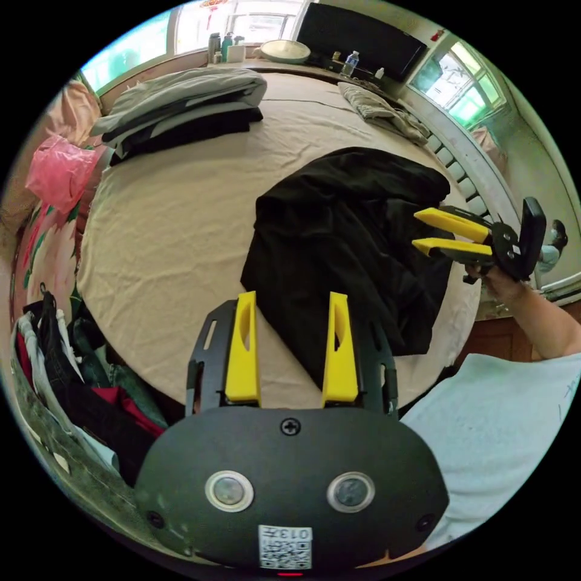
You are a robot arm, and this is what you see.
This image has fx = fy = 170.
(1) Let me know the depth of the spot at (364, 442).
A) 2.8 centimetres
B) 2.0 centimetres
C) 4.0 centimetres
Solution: C
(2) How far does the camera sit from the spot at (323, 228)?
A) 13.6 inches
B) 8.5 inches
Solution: B
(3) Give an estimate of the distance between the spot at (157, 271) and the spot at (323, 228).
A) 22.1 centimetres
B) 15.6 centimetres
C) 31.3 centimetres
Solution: A
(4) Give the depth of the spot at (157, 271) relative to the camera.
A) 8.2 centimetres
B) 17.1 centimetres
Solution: B
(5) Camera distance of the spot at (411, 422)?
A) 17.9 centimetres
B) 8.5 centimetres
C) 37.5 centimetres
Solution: A
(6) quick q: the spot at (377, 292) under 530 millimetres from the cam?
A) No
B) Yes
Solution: B
